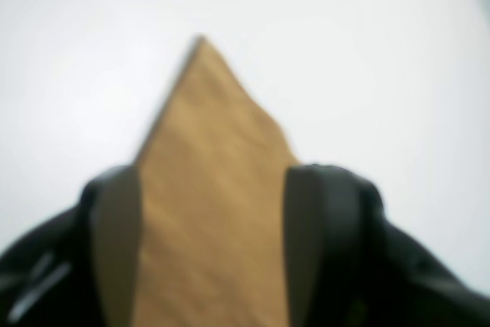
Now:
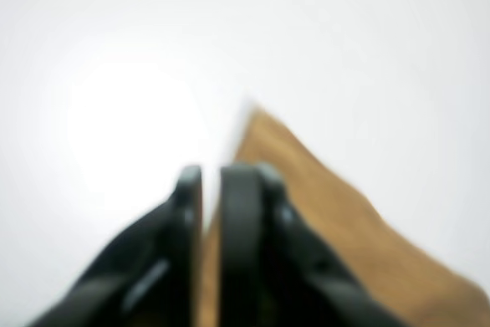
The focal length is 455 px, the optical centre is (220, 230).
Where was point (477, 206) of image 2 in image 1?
[411, 201]
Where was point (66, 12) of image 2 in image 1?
out of view
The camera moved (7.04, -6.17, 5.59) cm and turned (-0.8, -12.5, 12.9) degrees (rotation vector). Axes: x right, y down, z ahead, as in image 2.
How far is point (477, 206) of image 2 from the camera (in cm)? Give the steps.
In image 1: (411, 201)
Lens distortion: small
Without the rotation = (411, 201) rotated by (0.8, 12.5, -12.9) degrees = (527, 131)
Disparity in y = 131 − 206 = -75 px
Pixels from centre = 131 − 230 = -99 px
Depth = (focal length × move down − pixels from centre × move ahead) / disparity = (455 × (-6.17) − (-99) × 5.59) / (-75) = (-2807.35 − (-553.41)) / (-75) = -2253.94 / (-75) = 30.1 cm
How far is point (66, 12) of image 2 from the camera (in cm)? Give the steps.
In image 1: out of view, so can't triangulate
Depth ≈ 20.7 cm
